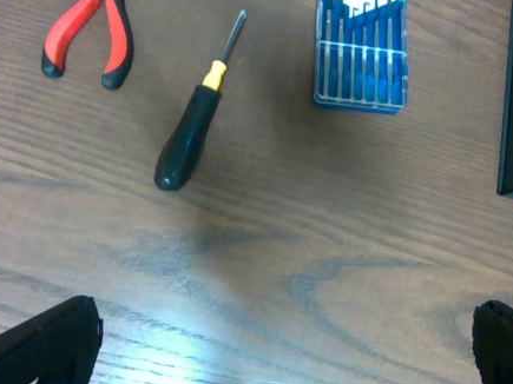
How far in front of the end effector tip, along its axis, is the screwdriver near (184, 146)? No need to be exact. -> 171 mm
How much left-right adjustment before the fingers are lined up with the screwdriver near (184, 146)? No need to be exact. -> 69 mm left
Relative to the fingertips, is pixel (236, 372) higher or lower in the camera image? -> lower
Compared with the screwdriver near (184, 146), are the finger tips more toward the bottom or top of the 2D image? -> bottom
